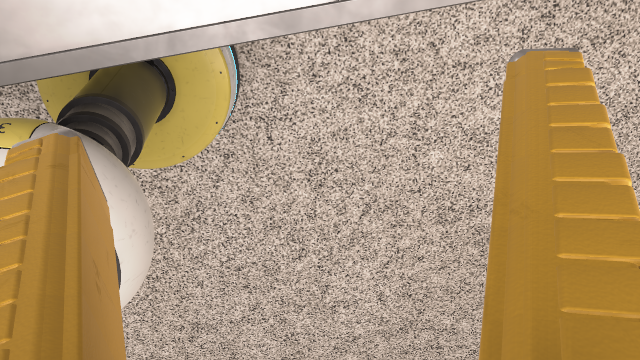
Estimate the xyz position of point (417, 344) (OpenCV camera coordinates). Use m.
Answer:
(0.368, 0.621, 2.153)

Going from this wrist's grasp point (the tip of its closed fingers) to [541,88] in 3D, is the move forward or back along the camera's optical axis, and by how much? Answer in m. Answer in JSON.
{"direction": "back", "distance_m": 0.037}

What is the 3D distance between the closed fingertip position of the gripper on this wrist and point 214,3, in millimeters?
629

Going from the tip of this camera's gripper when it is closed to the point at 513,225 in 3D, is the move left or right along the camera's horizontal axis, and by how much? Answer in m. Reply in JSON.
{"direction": "right", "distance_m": 0.038}

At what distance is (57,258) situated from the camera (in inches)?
4.13

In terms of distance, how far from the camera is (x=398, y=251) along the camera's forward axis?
1931 millimetres

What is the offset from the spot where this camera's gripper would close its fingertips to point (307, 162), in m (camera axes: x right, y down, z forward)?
(-0.032, -0.040, 1.581)

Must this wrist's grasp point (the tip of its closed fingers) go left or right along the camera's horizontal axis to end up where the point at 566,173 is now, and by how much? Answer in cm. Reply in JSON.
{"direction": "right", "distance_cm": 4.9}

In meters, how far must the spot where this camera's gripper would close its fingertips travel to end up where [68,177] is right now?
0.063

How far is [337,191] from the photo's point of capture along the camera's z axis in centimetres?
180.4

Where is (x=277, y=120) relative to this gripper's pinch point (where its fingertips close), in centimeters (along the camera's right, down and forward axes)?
(-11.8, -16.1, 150.7)

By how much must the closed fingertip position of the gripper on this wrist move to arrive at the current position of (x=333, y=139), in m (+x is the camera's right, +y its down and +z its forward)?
(0.047, -0.108, 1.545)

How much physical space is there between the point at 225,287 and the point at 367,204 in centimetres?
58.3

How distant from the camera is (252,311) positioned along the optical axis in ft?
6.688

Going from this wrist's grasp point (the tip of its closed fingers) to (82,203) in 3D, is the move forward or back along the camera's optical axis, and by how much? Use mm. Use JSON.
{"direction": "back", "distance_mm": 41}

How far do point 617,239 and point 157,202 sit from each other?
1.805 meters

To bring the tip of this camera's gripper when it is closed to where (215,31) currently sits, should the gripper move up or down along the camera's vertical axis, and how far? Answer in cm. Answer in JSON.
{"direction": "up", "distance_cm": 18.3}

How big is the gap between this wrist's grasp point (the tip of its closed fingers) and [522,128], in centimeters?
7.0

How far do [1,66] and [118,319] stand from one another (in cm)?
77.1

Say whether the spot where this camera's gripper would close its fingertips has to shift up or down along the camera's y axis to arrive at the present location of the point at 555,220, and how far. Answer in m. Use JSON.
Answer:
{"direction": "down", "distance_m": 0.020}
